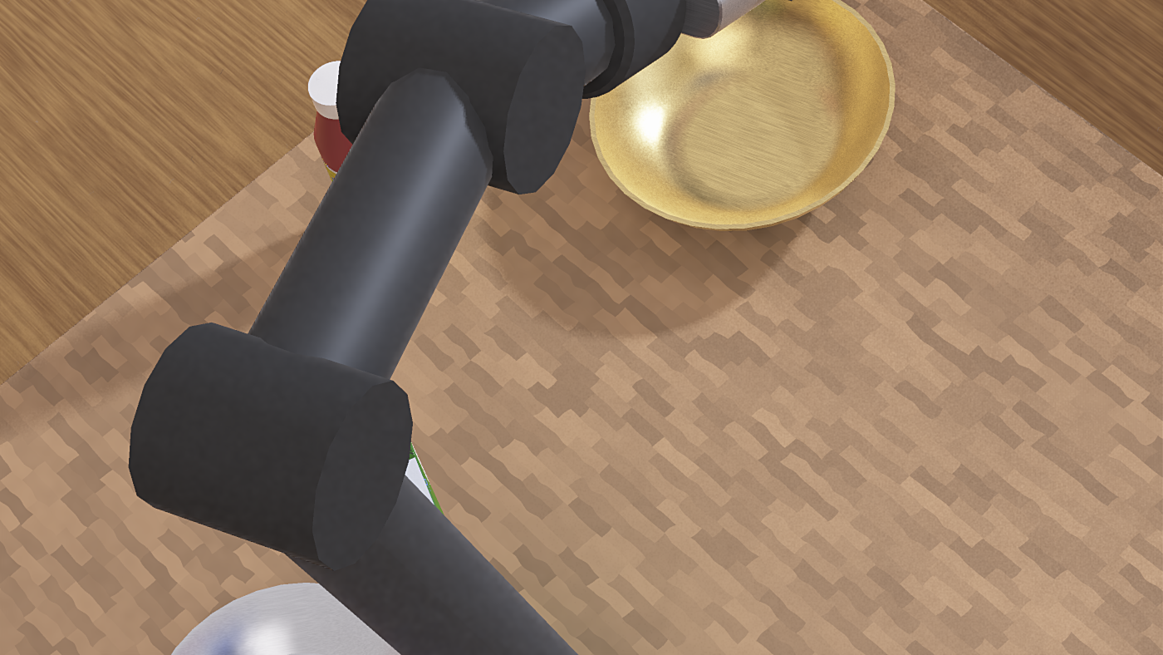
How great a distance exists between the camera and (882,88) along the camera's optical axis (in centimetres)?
175.3

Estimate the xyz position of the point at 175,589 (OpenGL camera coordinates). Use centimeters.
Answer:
(-22.4, -14.4, -170.3)

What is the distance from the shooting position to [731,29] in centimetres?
181.2

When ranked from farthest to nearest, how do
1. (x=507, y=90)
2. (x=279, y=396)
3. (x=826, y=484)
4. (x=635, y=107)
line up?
1. (x=635, y=107)
2. (x=826, y=484)
3. (x=507, y=90)
4. (x=279, y=396)

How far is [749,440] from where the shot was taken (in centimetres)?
168.8

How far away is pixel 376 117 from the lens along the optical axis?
1.18 metres

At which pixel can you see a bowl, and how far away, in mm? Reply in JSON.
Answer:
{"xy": [750, 117], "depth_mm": 1798}

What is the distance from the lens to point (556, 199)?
1.80 m

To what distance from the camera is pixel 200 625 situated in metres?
1.67

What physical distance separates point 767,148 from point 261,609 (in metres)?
0.40

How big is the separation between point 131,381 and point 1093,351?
0.55 meters

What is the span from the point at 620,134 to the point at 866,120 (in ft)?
0.47

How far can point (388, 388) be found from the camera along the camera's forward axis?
107.0 cm

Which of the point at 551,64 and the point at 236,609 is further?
the point at 236,609

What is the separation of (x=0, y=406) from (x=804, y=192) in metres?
0.48

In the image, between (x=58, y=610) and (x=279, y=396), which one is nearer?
(x=279, y=396)

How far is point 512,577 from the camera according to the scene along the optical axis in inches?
65.72

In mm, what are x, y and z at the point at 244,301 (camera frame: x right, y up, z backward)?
(-196, 15, -1799)
